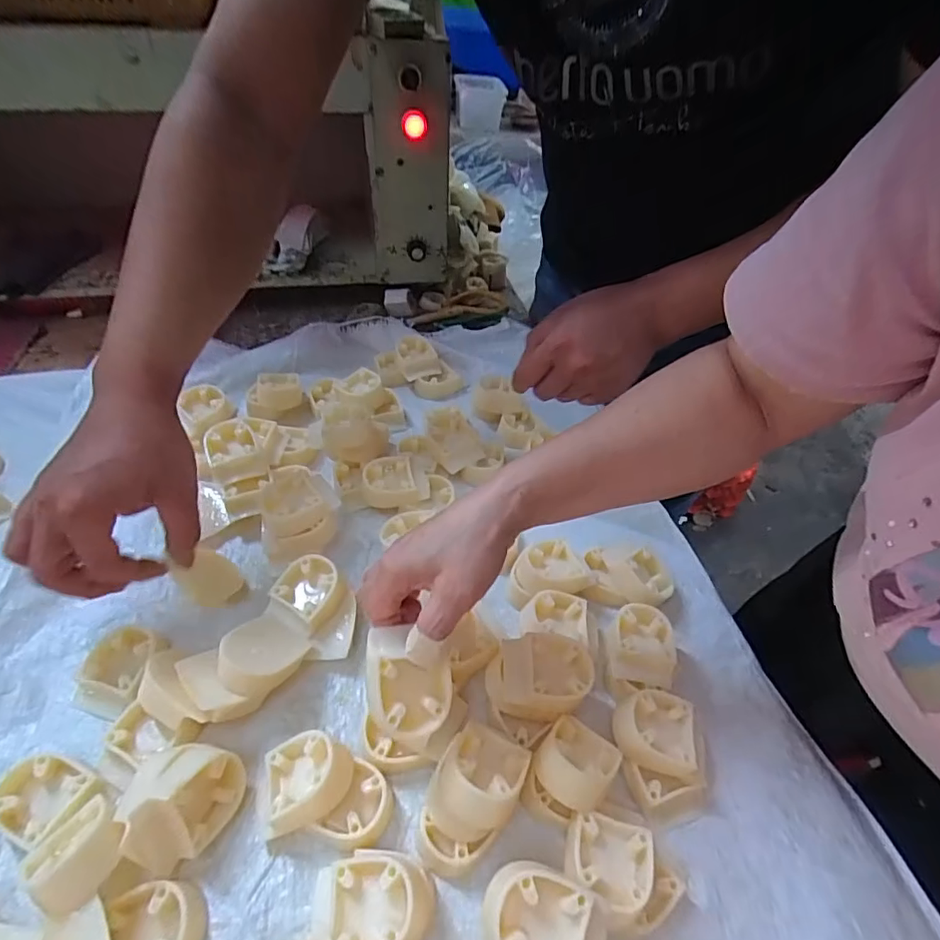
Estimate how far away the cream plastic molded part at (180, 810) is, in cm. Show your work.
Edge pixels: (222, 748), (131, 862)
Physical size ≈ 8.8 cm
Size in pixels = √((222 − 131)² + (862 − 748)²) = 146 px
Focal length ≈ 540 px
Depth = focal length × physical size / size in pixels = 540 × 8.8 / 146 = 32.5 cm
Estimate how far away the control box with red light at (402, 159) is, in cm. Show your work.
Edge pixels: (409, 38), (404, 285)
Physical size ≈ 31.3 cm
Size in pixels = √((409 − 404)² + (285 − 38)²) = 247 px
Depth = focal length × physical size / size in pixels = 540 × 31.3 / 247 = 68.4 cm
